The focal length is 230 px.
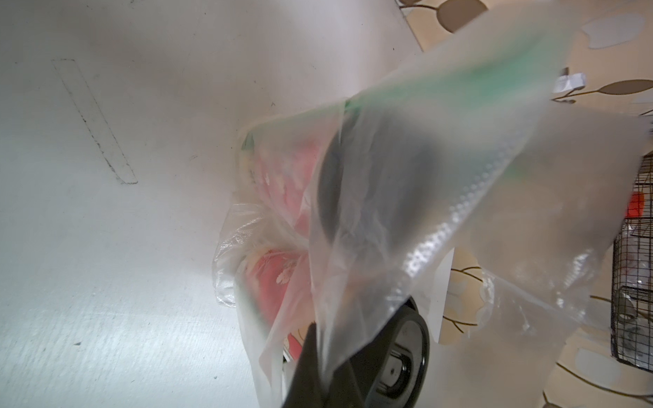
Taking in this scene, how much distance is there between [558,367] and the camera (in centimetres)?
53.5

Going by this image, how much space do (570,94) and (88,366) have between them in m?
0.901

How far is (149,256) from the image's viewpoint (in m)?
0.203

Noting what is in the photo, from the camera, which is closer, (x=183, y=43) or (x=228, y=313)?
(x=183, y=43)

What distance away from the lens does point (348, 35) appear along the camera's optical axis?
1.163ft

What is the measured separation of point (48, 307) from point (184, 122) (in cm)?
16.3

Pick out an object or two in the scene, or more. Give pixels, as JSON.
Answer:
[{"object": "red cups", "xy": [279, 187]}]

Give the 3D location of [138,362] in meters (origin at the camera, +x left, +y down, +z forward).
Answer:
(0.164, 0.130, 0.201)

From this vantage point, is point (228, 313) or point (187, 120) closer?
point (187, 120)

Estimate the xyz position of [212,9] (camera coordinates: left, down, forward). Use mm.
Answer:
(112, -177, 227)

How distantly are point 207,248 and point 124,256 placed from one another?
64 millimetres

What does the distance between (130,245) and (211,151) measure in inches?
4.05

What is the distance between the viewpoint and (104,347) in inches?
7.31

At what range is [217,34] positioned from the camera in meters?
0.232

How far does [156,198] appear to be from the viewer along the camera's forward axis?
0.204 metres

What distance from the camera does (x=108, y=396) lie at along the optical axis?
189mm

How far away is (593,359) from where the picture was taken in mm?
503

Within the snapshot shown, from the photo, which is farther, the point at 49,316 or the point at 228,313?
the point at 228,313
